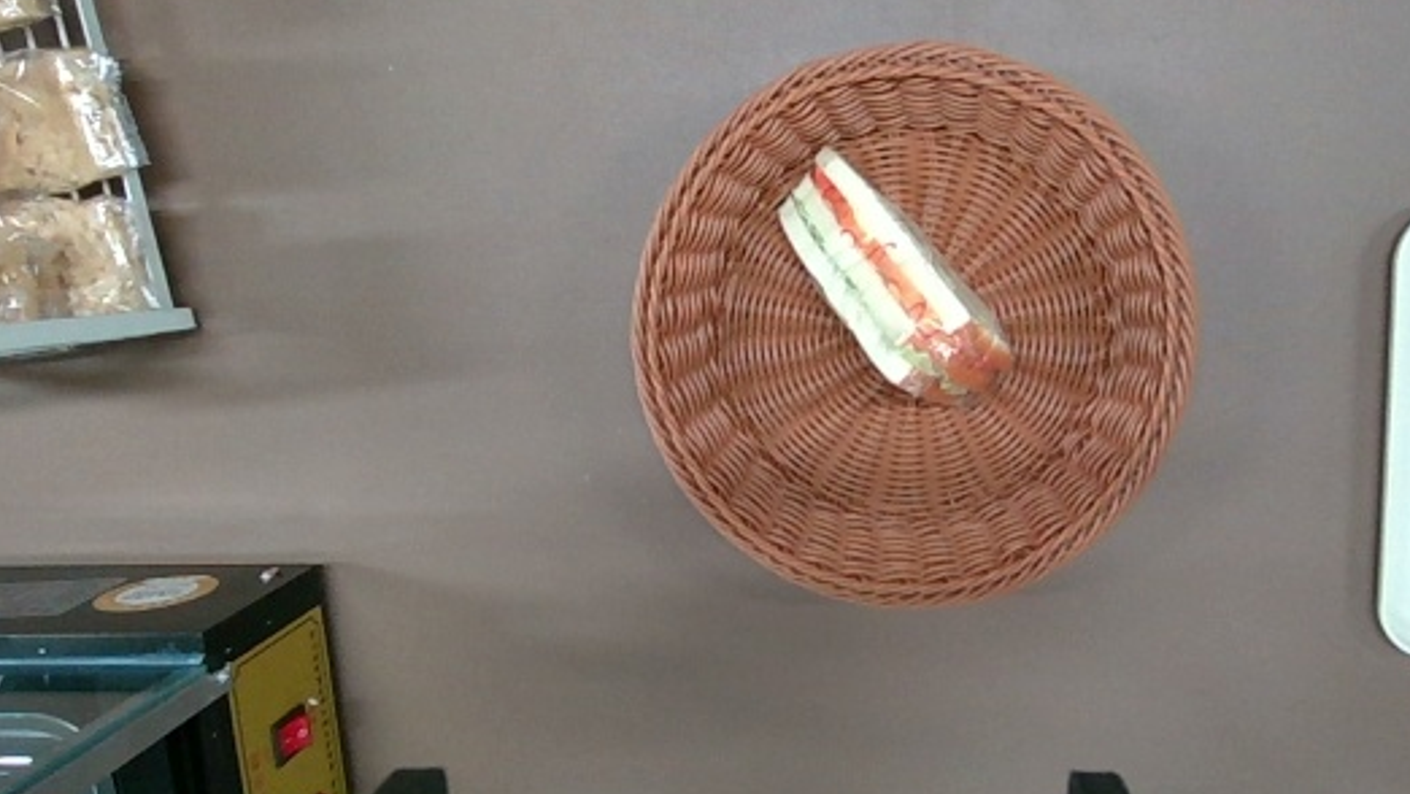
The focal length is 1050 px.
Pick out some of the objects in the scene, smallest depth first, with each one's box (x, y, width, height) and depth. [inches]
1. plastic-wrapped bread: [778, 149, 235, 256], 18.7 in
2. brown wicker basket: [635, 43, 562, 562], 23.7 in

